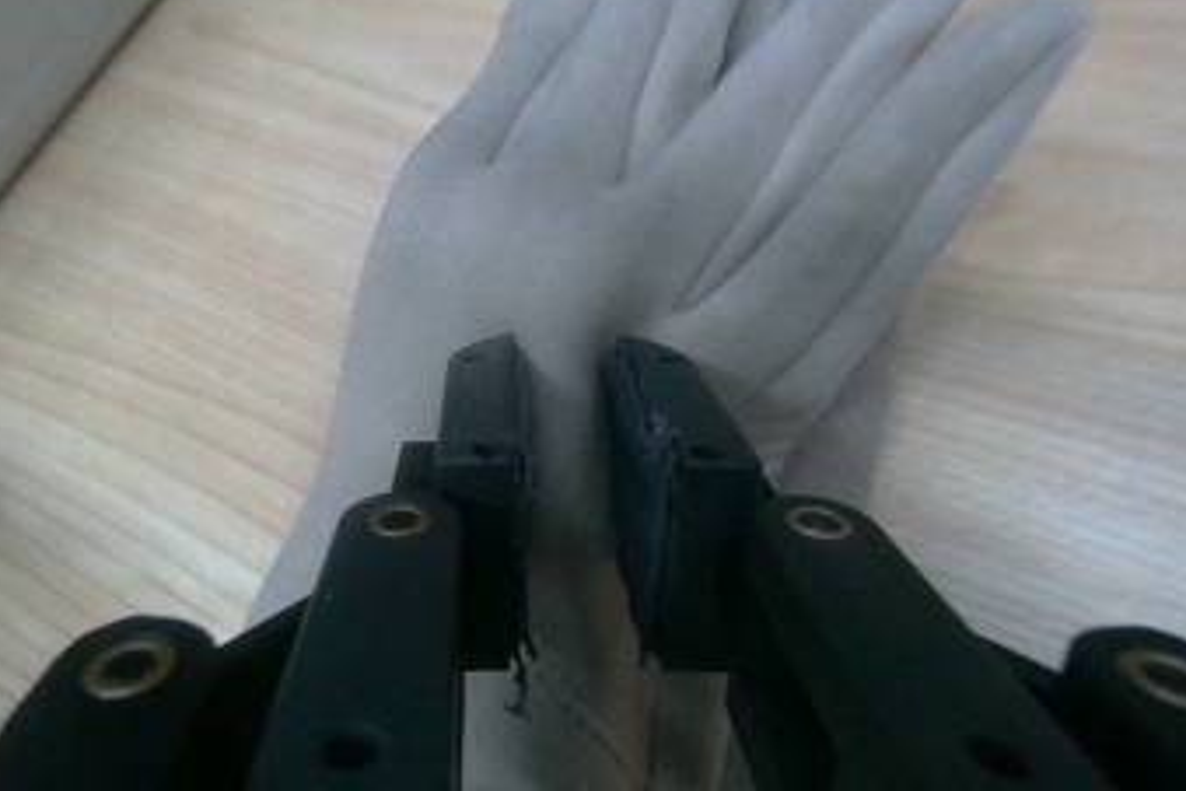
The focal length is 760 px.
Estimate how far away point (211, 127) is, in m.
0.203
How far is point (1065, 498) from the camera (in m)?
0.121
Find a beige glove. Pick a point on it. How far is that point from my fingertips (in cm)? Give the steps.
Where the fingertips would meet: at (548, 414), depth ~ 11.2 cm
Beige glove: at (697, 176), depth ~ 12.4 cm
Forward = object depth - fingertip depth = 12.4 - 11.2 = 1.2 cm
Right of the fingertips ~ 2.5 cm
Down from the fingertips ~ -3.8 cm
Straight-line distance = sqrt(forward**2 + right**2 + down**2) = sqrt(1.2**2 + 2.5**2 + (-3.8)**2) = 4.7 cm
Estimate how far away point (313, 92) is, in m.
0.199
